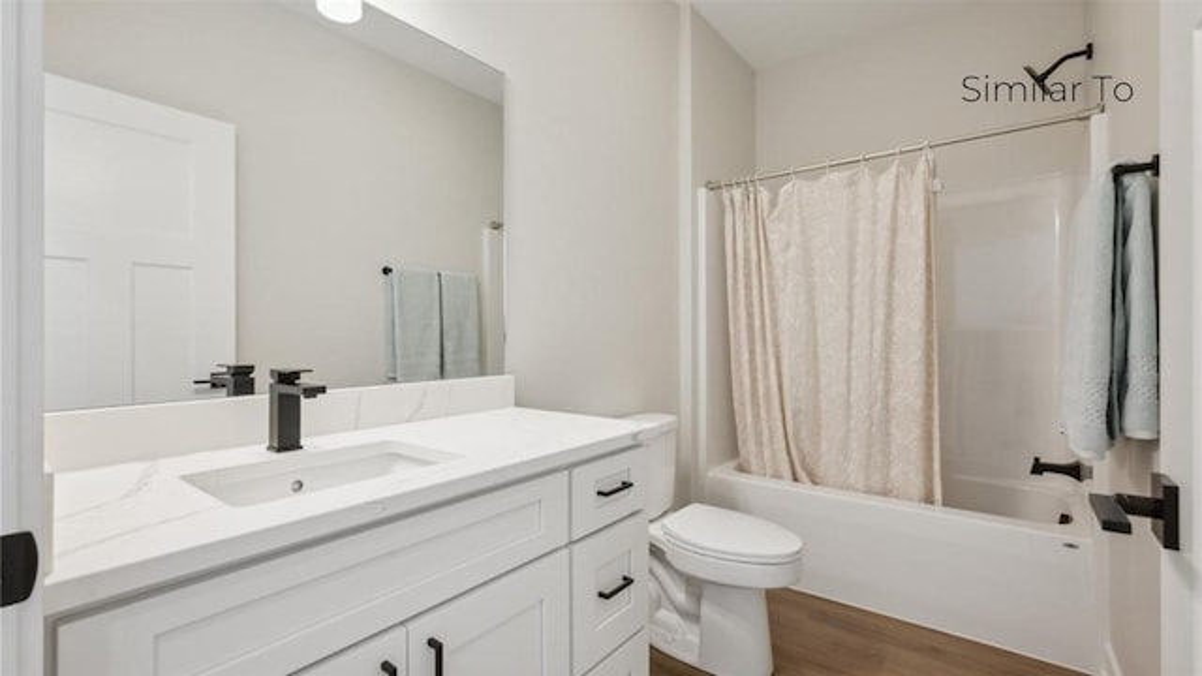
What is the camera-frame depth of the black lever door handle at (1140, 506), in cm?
68.4
